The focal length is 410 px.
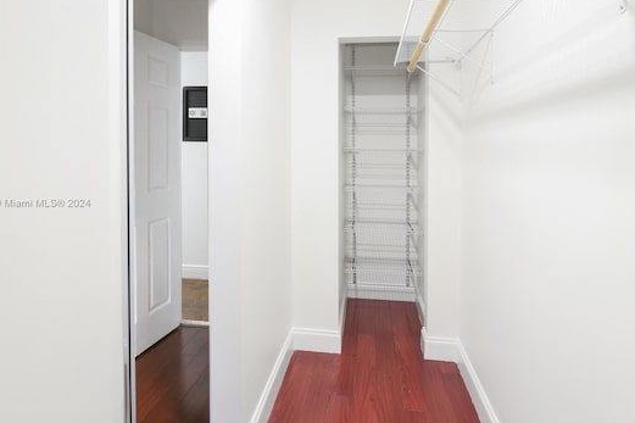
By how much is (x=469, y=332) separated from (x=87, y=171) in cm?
220

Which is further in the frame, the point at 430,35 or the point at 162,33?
the point at 162,33

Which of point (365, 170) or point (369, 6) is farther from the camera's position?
point (365, 170)

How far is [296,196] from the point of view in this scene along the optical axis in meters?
2.73

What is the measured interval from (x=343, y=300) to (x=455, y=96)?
1733 millimetres

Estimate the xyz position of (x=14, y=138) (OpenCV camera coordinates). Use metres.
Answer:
(-0.37, -0.09, 0.50)

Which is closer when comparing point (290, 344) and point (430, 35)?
point (430, 35)

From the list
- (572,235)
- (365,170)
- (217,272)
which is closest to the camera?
(572,235)

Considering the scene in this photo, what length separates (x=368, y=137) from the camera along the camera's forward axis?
3.63 m

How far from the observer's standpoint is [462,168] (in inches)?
97.4

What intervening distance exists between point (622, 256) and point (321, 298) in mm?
2082

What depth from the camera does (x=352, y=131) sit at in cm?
362

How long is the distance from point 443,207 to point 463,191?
0.58 ft

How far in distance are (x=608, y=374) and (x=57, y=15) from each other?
1.25m

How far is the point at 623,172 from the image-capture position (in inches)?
34.1

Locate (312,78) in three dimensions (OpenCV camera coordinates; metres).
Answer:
(-0.03, -0.86, 2.64)

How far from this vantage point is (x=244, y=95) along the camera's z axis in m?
1.63

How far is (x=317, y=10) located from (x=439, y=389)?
94.6 inches

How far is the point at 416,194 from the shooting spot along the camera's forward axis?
350cm

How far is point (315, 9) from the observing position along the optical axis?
261 cm

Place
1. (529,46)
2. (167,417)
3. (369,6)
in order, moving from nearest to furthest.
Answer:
(529,46) → (167,417) → (369,6)

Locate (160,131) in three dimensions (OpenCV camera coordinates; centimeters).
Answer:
(-108, -55, 282)

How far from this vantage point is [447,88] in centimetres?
241
